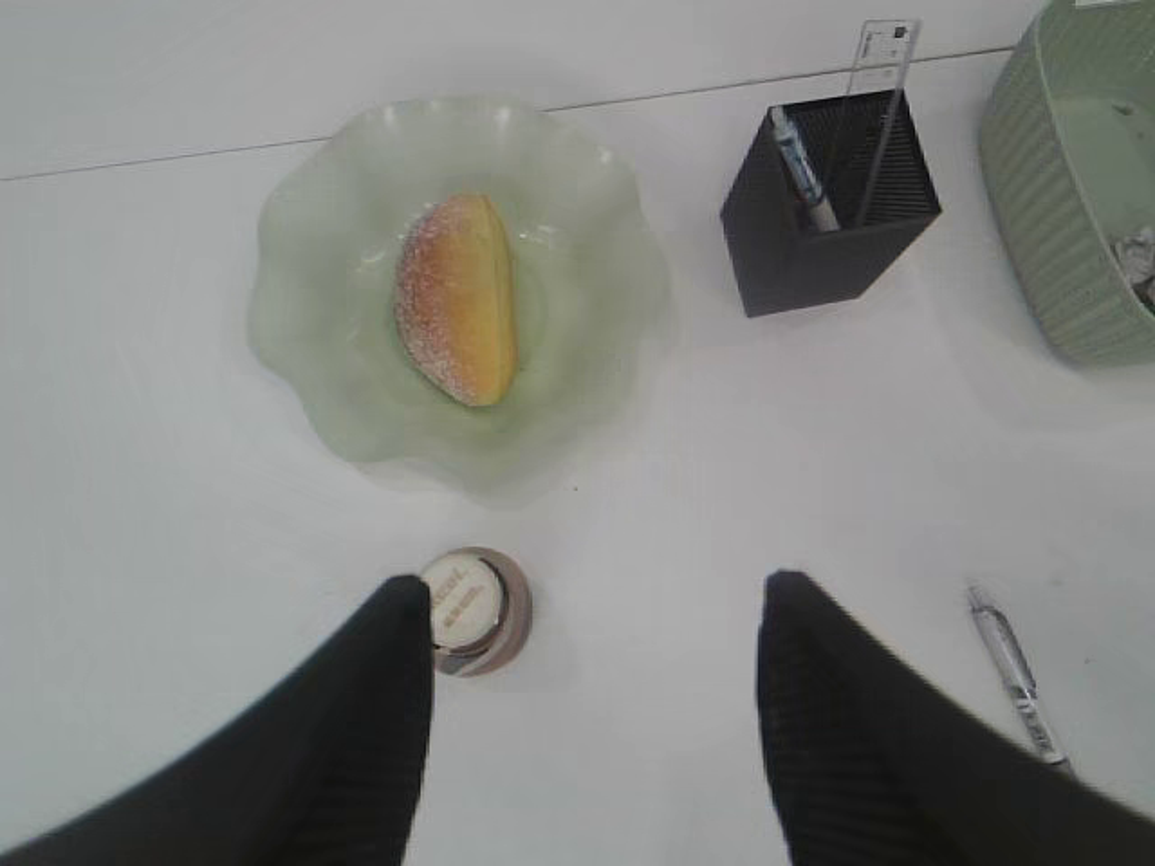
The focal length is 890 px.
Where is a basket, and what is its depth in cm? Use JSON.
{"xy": [1065, 181], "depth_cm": 46.5}
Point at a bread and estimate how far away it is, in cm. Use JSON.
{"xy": [464, 298], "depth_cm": 45.4}
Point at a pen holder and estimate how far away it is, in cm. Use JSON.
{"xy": [822, 253], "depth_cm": 44.7}
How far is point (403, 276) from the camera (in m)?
0.465
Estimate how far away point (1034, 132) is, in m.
0.487
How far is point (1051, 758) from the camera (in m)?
0.465
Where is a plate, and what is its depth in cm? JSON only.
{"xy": [316, 361], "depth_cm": 46.7}
